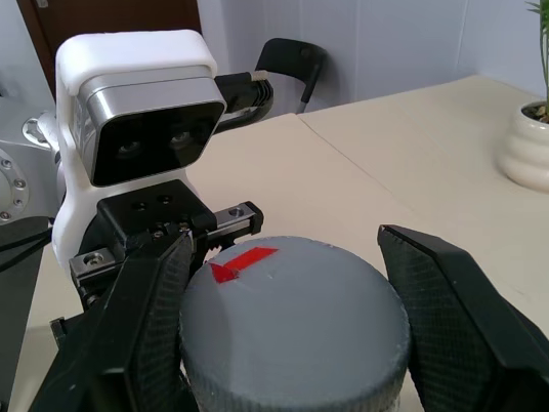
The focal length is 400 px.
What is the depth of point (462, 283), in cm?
7.0
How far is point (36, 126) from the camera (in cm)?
20.4
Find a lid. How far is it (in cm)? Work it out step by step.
Position in the image: (291, 319)
Opposite edges: (180, 346), (409, 346)
Apparent size = 409 − 180 = 229 px
Physical size ≈ 4.3 cm
Depth = focal length × physical size ÷ apparent size = 400 × 4.3 ÷ 229 = 7.5 cm
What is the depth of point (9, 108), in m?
0.210
